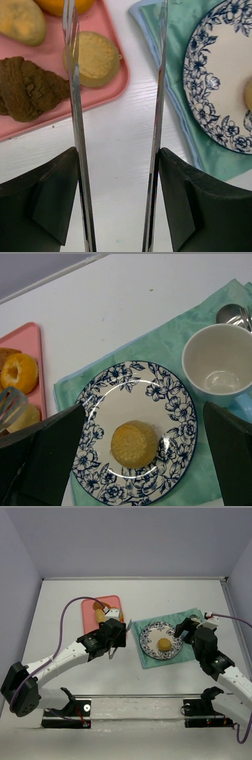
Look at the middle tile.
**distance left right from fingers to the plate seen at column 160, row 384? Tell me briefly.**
About 0.022 m right.

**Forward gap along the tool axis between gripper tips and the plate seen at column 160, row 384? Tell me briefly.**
That'd be 0.123 m.

